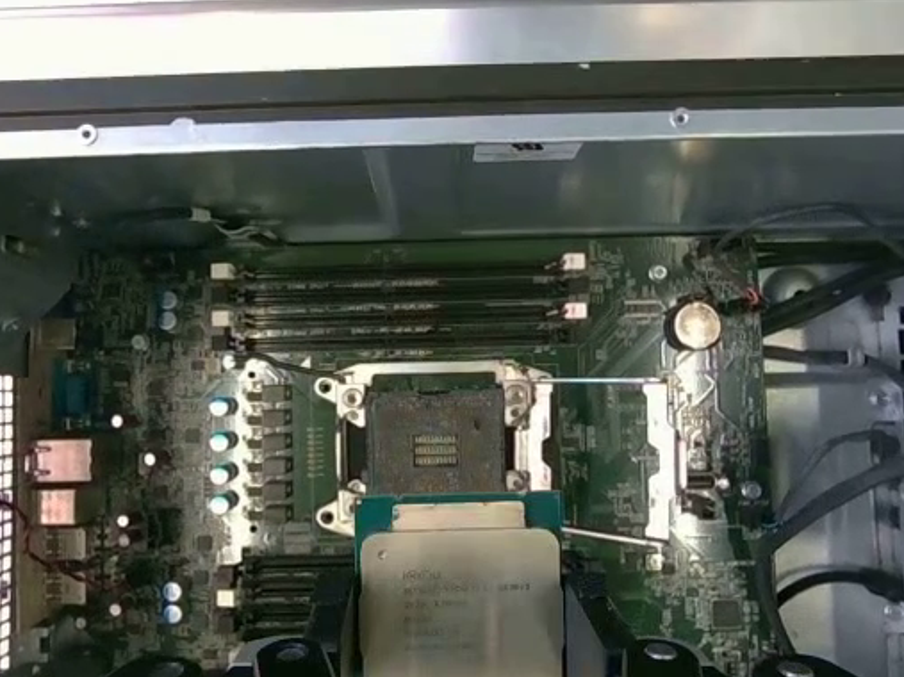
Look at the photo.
For a two-finger grasp, how wide is the round coin battery at (690, 323)? Tell me briefly.
Answer:
About 1.0 in.
Length of the straight line joining the cpu cover at (660, 460) and the round coin battery at (690, 323)? Answer in a sentence.
Answer:
They're about 2.4 in apart.
